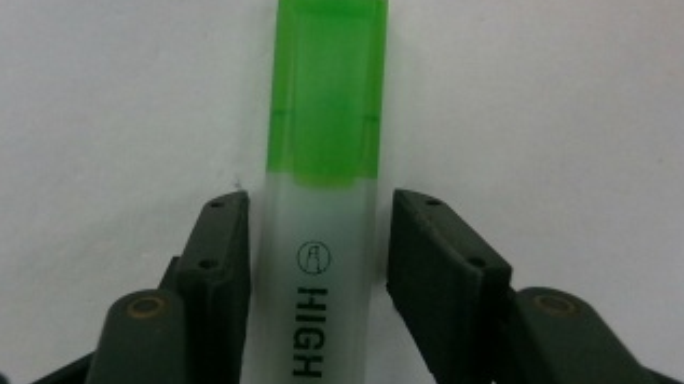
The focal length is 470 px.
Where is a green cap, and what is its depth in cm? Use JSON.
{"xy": [331, 20], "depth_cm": 9.9}
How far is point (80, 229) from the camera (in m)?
0.11
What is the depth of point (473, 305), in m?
0.07
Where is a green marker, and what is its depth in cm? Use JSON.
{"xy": [316, 264], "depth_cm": 9.9}
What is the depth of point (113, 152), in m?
0.11
